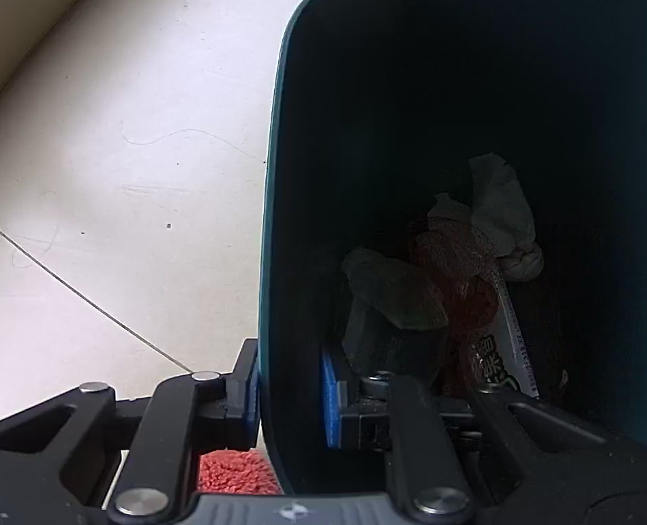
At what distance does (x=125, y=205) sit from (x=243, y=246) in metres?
0.139

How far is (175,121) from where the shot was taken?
53.1cm

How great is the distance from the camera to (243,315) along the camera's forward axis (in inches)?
17.90

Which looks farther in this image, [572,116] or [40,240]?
[40,240]

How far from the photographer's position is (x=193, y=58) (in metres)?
0.560

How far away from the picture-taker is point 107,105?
0.551 metres

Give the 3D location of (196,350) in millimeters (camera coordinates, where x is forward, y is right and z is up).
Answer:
(444, -112, -79)

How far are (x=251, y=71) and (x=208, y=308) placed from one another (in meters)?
0.269

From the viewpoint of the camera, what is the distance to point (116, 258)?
48.3 cm

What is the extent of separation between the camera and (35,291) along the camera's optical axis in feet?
1.576

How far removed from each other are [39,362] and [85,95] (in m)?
0.324

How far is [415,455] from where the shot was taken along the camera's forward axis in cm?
8.1

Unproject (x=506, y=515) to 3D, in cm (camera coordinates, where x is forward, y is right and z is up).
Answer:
(6.5, 2.7, -3.6)

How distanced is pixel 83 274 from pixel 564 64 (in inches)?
18.00

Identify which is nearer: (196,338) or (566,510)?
(566,510)

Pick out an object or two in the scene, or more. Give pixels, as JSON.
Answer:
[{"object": "red mat", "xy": [229, 470]}]

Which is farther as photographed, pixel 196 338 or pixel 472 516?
pixel 196 338

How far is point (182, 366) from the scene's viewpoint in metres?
0.441
